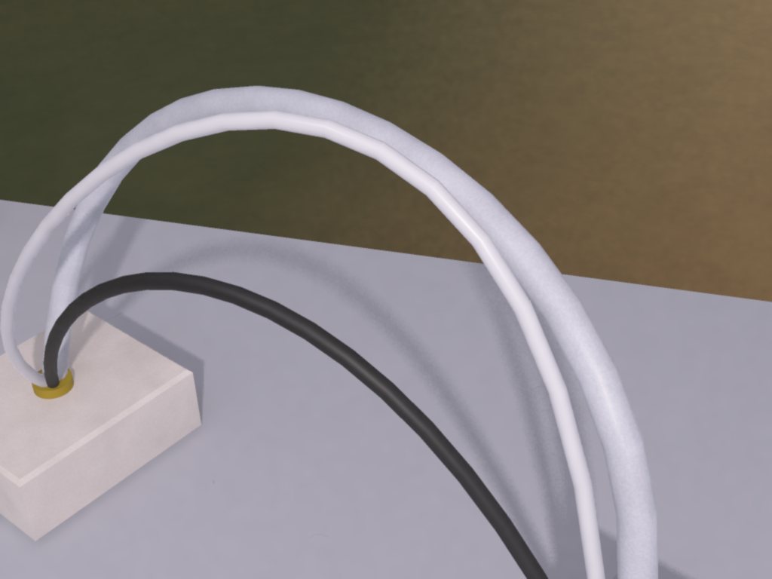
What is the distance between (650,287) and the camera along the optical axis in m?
0.688

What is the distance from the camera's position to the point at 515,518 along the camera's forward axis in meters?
0.545

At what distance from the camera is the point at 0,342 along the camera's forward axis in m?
0.668

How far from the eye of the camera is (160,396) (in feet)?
1.874

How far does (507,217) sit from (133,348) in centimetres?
29.1

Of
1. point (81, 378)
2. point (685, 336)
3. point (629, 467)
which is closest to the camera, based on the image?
point (629, 467)

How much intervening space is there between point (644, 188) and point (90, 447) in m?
1.913

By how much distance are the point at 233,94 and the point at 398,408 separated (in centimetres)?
15.6

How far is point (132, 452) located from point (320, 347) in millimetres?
244

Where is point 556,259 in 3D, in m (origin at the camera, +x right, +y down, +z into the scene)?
(0.303, -0.053, 2.140)

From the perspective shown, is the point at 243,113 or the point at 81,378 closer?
the point at 243,113

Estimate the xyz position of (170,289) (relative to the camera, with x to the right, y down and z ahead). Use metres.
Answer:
(-0.069, 0.000, 0.382)

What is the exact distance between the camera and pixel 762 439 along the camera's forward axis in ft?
1.908

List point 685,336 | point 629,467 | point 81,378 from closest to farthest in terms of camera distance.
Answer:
point 629,467, point 81,378, point 685,336

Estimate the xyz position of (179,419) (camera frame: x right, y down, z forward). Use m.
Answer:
(-0.101, 0.064, 0.588)

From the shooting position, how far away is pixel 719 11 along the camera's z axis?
302.0cm

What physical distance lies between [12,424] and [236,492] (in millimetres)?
108

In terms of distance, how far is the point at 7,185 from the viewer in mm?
2428

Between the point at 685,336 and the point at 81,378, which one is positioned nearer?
the point at 81,378

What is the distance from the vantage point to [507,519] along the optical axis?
1.199 ft

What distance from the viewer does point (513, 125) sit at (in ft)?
8.404

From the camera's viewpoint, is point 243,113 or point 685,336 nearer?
point 243,113

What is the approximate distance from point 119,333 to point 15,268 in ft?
0.472
